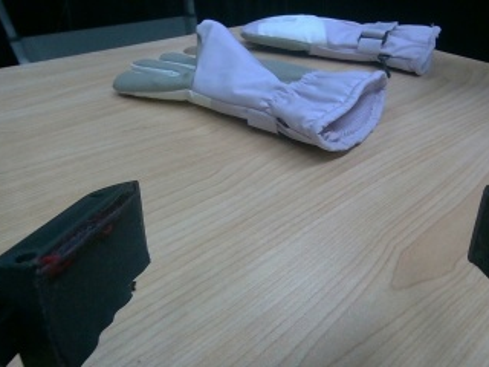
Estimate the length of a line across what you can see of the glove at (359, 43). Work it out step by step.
True span ≈ 23.3 cm
Opposite edges: (241, 34), (432, 50)
Apparent span = √((432 - 241)² + (50 - 34)²) = 192 px
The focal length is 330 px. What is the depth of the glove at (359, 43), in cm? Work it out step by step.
Distance = focal length · true span / apparent span = 330 · 23.3 / 192 = 40.0 cm
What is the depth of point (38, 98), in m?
0.32
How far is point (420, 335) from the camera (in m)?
0.13
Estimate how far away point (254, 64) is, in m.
0.27
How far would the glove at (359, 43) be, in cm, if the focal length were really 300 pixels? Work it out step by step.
Distance = focal length · true span / apparent span = 300 · 23.3 / 192 = 36.4 cm
